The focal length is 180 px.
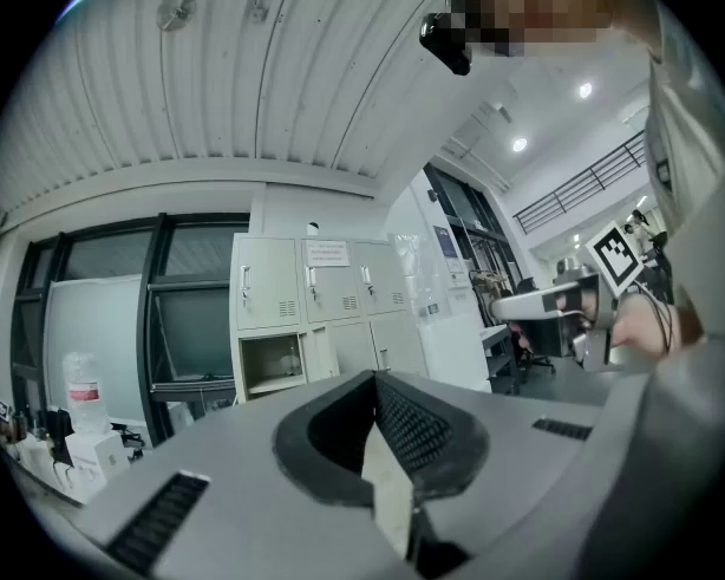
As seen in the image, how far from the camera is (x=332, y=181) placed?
151.6 centimetres

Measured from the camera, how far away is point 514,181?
4.384 metres

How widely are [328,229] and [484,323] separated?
2200 millimetres

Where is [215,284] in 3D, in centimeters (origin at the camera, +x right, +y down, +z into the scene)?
(-115.3, -4.0, 117.6)

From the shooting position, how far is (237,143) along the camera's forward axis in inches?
41.18

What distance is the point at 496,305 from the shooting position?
0.545 feet

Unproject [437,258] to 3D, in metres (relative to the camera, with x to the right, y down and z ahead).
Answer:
(0.886, -0.376, 1.990)

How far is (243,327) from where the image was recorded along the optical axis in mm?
637

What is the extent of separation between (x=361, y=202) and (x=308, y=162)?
2.178 feet

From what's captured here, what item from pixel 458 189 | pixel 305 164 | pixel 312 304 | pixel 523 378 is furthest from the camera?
pixel 458 189

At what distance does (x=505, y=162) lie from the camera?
372.0cm

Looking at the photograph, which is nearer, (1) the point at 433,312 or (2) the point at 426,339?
(2) the point at 426,339

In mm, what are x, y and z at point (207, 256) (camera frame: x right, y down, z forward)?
(-1433, -296, 1334)

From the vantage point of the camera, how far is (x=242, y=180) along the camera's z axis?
4.040ft

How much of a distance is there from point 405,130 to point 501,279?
233.1 centimetres

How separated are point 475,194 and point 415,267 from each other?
503.0cm

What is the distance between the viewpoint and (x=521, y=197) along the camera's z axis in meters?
4.326

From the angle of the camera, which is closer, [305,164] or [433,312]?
[433,312]

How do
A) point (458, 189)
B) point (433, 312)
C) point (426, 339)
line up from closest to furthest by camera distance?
point (426, 339), point (433, 312), point (458, 189)

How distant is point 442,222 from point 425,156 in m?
1.179

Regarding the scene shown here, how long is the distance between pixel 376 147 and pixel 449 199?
8.035ft

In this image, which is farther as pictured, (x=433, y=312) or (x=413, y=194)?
(x=413, y=194)

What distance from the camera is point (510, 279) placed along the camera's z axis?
352.3 centimetres
